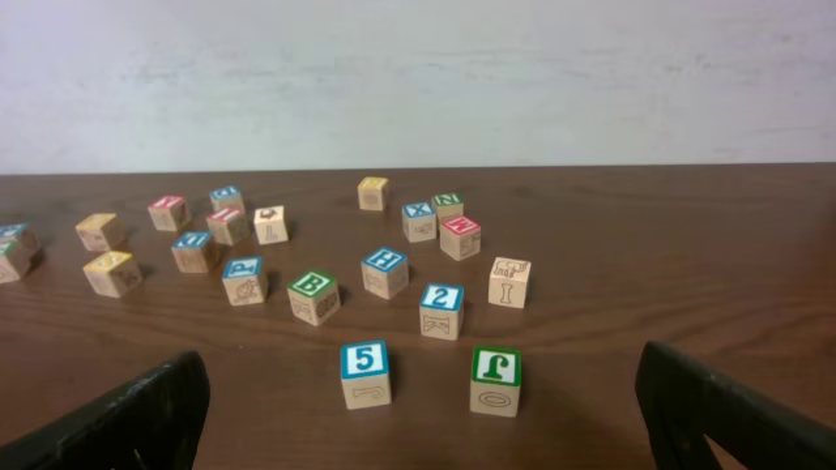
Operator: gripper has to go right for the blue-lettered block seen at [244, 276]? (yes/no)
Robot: no
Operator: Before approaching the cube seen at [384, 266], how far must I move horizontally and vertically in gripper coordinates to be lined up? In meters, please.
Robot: It's 0.027 meters left and 0.105 meters down.
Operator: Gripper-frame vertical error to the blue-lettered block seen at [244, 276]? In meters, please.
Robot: You'd move 0.112 meters down.
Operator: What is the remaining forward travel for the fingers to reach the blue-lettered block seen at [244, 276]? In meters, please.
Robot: 0.238 meters along the approach axis.
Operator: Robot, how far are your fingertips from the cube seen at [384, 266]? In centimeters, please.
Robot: Looks like 26.7 centimeters.
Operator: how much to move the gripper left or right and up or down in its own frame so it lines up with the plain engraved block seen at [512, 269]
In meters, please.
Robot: You'd move 0.080 meters right and 0.102 meters down.
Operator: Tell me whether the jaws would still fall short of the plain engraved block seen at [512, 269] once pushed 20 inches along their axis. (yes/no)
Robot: no
